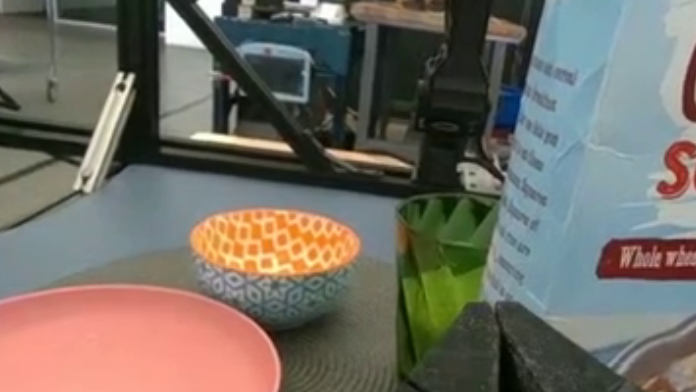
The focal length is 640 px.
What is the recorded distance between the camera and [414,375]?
2.93 inches

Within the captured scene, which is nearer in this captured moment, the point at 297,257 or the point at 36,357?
the point at 36,357

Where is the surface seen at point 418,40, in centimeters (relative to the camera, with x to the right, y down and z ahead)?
(33.5, -71.9, 292.3)

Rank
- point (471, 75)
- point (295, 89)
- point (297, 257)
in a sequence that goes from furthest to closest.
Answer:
point (295, 89), point (471, 75), point (297, 257)

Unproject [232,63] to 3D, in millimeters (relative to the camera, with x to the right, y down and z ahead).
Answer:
(-129, -152, 753)

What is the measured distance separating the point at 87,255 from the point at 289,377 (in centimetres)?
23.5

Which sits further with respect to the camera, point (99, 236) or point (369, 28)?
point (369, 28)

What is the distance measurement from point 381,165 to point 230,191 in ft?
0.624

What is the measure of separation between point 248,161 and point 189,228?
18.3 cm

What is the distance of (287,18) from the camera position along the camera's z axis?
2.894m

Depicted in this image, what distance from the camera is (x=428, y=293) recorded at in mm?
348

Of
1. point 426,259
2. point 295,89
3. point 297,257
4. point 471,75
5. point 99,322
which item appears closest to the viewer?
point 426,259

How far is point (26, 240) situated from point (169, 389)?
0.263m

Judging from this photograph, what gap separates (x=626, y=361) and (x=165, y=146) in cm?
71.7

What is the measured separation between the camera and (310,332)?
44.5cm

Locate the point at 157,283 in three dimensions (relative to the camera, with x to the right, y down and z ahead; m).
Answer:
(-0.141, 0.066, 0.496)

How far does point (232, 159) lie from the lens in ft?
2.569

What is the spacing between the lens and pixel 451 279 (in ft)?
1.111

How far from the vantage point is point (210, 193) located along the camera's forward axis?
2.320 ft

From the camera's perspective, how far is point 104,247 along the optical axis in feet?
1.823

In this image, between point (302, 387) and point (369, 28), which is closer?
point (302, 387)

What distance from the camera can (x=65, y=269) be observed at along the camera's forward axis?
0.511 meters

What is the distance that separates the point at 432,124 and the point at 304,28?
2.181 metres
